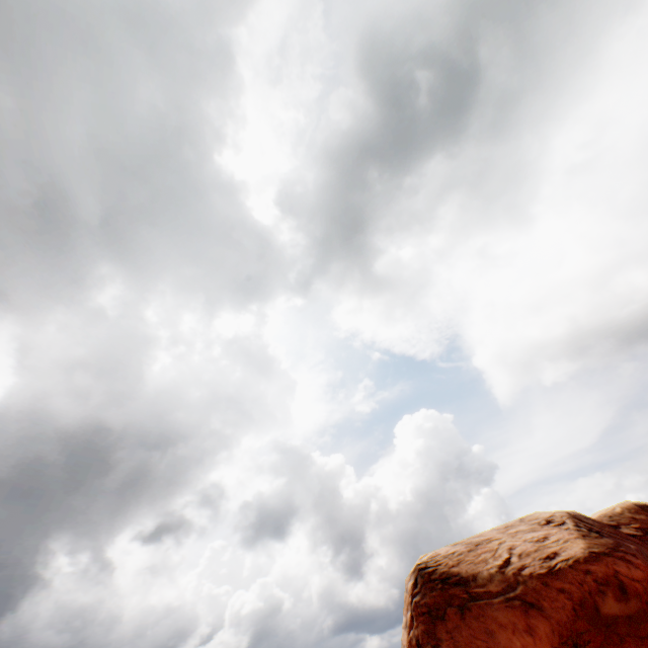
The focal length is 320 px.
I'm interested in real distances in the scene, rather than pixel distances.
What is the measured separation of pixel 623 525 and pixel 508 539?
824 centimetres

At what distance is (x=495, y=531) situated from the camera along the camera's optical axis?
709 inches

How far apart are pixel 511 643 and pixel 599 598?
12.0 ft

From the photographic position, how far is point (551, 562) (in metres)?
13.1

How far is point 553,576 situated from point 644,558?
18.9 ft

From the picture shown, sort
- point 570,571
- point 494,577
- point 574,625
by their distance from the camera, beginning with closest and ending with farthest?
1. point 574,625
2. point 570,571
3. point 494,577

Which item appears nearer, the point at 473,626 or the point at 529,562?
the point at 473,626

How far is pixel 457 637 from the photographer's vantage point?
40.7 ft

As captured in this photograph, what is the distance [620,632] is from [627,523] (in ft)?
31.6

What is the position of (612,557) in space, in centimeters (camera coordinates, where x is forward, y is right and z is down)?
(1265, 1125, 911)

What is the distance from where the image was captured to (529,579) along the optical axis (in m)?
12.7

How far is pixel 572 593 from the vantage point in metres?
11.8

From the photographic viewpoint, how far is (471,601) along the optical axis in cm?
1283

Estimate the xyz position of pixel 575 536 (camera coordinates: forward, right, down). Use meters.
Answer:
(14.35, 11.14, 9.40)

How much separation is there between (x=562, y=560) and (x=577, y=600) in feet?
4.83

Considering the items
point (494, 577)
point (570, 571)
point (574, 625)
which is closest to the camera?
point (574, 625)

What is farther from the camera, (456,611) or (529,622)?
(456,611)

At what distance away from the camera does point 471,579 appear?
44.7ft

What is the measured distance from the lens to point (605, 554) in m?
12.9

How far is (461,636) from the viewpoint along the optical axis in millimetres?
12336

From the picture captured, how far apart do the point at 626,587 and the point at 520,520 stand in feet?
22.1

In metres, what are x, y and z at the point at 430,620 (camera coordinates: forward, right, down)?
(13.34, 4.40, 12.19)

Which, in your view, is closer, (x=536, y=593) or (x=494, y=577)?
(x=536, y=593)
